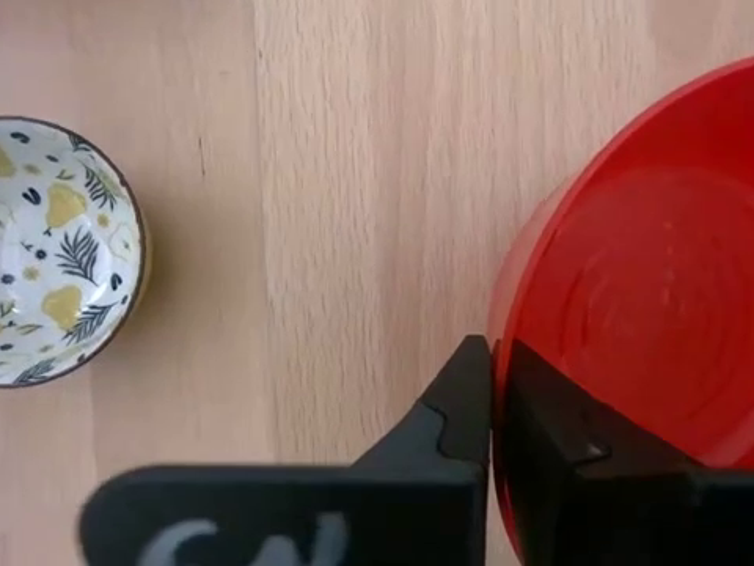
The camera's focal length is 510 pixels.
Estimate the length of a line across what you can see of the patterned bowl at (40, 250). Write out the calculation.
True span ~ 12.2 cm
Opposite edges: (40, 121), (40, 382)
Span in pixels = 382 - 121 = 261 px
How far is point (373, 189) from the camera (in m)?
0.302
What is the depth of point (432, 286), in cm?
30.2
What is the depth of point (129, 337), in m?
0.289
